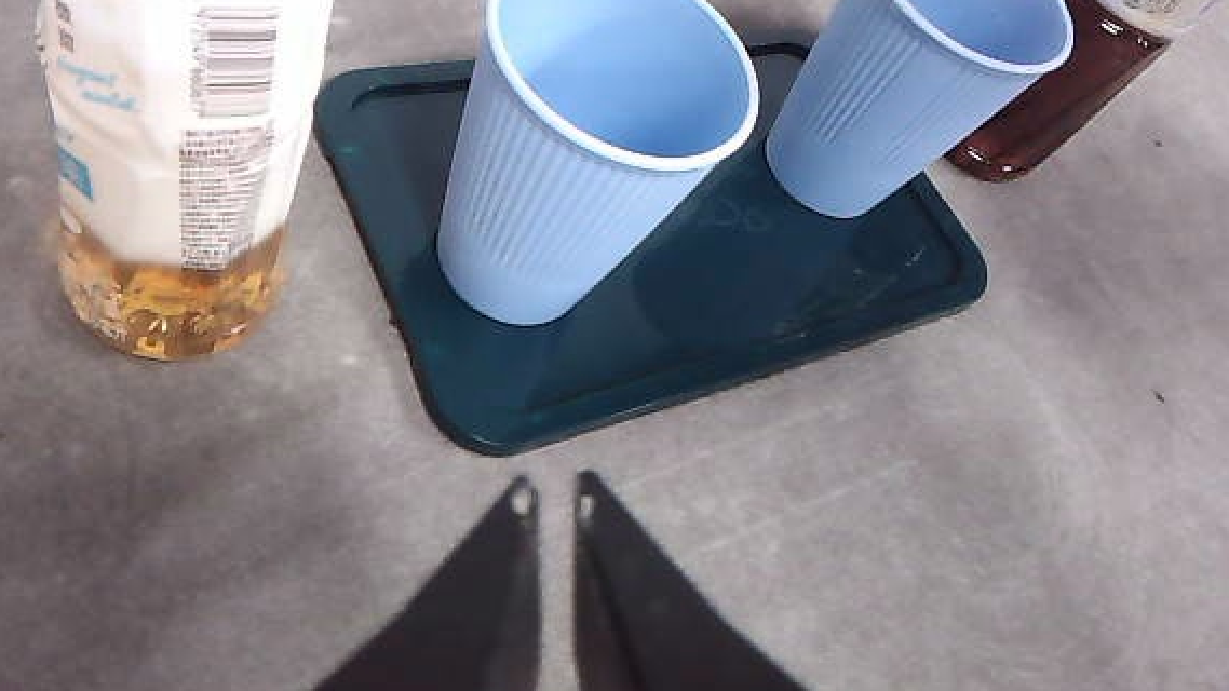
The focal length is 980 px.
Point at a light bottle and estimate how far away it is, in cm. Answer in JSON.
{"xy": [176, 33], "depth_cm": 17.9}
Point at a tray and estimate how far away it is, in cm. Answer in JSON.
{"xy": [826, 322], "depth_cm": 39.7}
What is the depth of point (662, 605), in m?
0.088
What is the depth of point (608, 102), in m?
0.332
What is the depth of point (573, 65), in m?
0.322
